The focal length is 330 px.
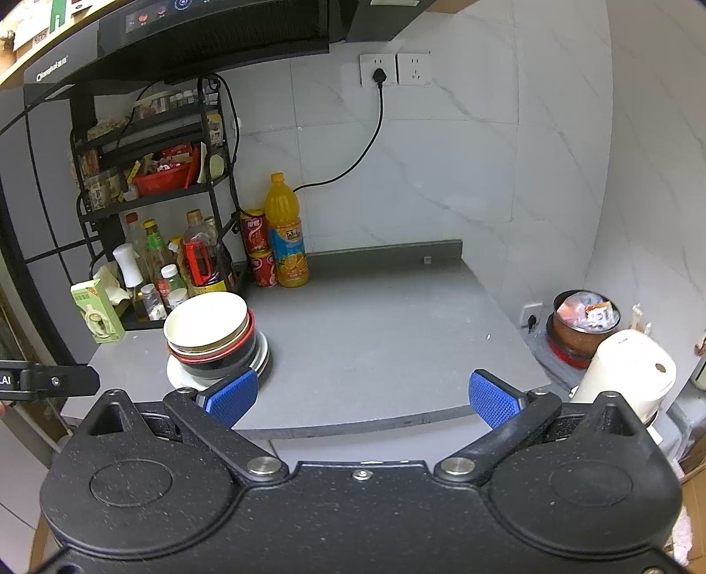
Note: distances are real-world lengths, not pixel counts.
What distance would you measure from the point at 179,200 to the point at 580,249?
48.63 inches

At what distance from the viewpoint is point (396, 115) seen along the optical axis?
0.683m

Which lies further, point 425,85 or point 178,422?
point 425,85

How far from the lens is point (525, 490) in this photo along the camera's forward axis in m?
0.045

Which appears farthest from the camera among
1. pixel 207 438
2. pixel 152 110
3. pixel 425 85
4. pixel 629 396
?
pixel 425 85

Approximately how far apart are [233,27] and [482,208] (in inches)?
28.85

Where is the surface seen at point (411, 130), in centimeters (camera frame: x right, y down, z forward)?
(11.8, -38.6, 70.6)

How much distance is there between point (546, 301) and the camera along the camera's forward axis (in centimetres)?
103.3

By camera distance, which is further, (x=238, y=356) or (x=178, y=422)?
(x=238, y=356)

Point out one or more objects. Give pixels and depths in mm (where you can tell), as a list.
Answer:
- brown pot [582,326]: 759 mm
- white kettle [626,371]: 467 mm
- cord [375,132]

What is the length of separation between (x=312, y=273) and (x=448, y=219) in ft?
1.278

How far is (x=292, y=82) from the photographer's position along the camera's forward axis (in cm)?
61.7

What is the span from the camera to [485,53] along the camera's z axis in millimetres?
602

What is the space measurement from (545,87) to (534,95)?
0.048 meters

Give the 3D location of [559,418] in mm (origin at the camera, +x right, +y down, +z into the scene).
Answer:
(56, 35, 76)

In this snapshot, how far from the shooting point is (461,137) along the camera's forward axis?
722 millimetres

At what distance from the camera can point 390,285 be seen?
779 millimetres

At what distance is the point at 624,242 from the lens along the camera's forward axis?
2.541 ft
